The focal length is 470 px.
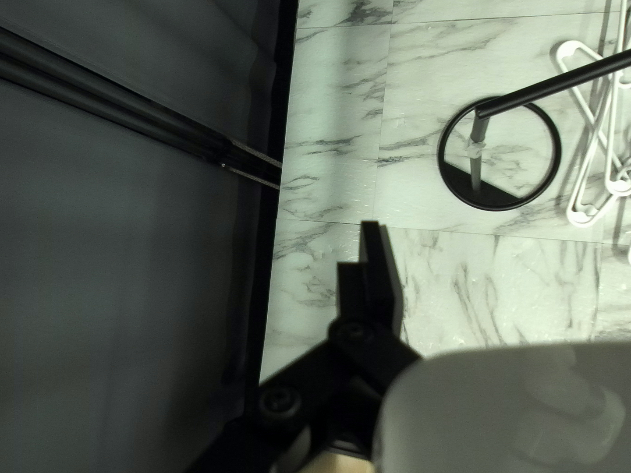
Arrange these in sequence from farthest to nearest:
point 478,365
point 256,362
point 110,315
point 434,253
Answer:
point 256,362, point 434,253, point 110,315, point 478,365

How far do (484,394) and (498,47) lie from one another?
0.715 metres

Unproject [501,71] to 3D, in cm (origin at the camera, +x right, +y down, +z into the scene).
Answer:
(26.1, -23.2, 68.0)

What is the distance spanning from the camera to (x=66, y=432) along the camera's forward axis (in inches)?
21.66

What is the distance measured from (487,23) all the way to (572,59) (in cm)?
12.6

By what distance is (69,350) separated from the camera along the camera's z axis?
55.1 cm

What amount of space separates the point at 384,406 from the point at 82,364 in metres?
0.577

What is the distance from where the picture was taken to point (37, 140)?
1.652 feet

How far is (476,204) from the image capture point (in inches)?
26.46

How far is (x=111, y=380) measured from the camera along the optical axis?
611 mm

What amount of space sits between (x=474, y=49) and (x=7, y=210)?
0.622 meters

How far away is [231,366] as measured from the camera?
879mm

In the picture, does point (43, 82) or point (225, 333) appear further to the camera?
point (225, 333)

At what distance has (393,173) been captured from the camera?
0.719 m

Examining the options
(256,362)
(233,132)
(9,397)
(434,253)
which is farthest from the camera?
(233,132)

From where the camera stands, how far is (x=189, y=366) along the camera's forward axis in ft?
2.497

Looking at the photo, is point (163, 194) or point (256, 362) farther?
point (256, 362)

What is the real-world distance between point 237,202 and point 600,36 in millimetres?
609

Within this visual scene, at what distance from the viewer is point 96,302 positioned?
58.5 centimetres

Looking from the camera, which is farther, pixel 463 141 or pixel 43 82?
pixel 463 141

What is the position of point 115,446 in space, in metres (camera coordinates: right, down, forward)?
(-0.257, 0.271, 0.619)

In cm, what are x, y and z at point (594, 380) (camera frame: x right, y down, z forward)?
(4.4, 2.3, 7.6)

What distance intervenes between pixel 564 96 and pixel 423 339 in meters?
0.384
